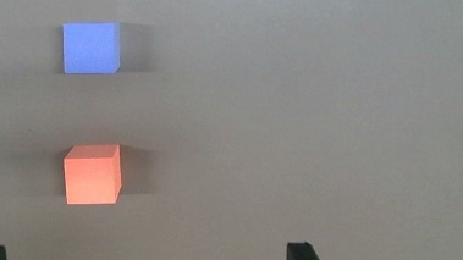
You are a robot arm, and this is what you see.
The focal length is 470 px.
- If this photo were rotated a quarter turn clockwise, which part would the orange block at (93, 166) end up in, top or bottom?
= top
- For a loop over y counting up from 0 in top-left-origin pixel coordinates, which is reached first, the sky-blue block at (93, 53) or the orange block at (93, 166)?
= the sky-blue block
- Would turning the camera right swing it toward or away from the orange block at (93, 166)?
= away from
